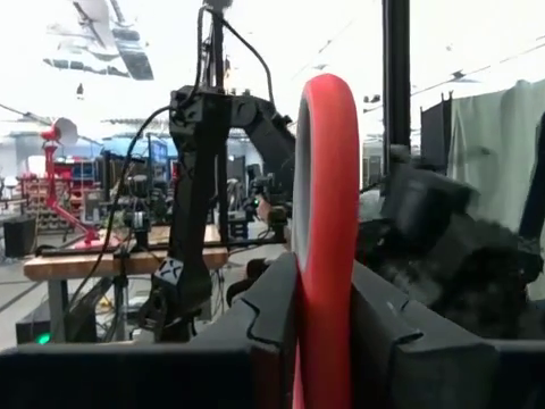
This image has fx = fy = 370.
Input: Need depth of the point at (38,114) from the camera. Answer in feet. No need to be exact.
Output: 15 ft
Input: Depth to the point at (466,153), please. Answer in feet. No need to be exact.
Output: 9 ft
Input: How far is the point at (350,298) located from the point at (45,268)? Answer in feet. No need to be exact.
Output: 5 ft
